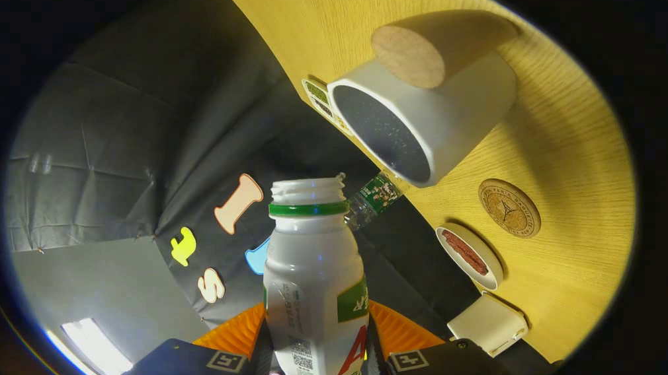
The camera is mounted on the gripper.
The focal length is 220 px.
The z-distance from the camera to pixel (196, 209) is 918 mm.
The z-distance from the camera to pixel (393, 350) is 65 mm.
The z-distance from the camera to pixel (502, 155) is 130 mm.
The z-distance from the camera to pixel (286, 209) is 88 mm.
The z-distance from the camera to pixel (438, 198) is 376 mm.
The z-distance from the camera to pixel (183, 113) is 648 mm.
